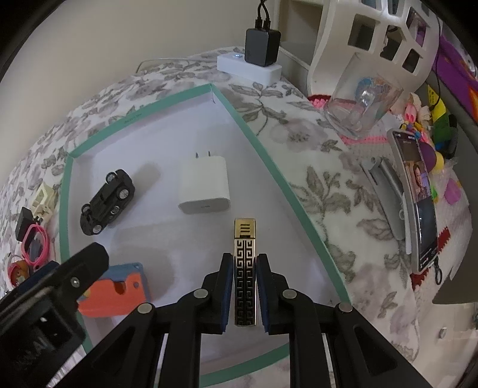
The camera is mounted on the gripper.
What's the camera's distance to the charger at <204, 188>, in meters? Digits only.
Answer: 0.14
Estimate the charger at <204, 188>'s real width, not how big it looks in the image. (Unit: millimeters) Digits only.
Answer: 39
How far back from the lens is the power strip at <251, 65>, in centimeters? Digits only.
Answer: 23
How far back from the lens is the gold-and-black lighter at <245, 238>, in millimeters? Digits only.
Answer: 131
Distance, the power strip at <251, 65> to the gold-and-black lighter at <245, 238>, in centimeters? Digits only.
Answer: 28
